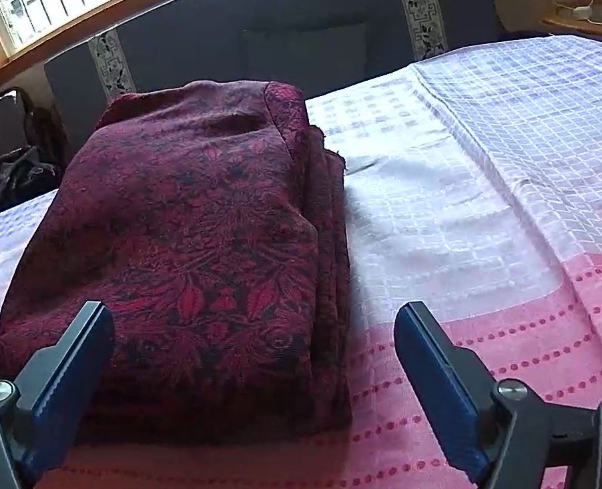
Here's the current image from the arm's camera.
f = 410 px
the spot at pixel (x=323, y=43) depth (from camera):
103.7 centimeters.
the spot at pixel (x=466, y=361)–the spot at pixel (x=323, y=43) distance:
111.1 centimeters.
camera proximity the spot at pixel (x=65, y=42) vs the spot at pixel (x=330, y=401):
The spot at pixel (x=330, y=401).
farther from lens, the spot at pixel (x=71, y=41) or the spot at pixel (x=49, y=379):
The spot at pixel (x=71, y=41).
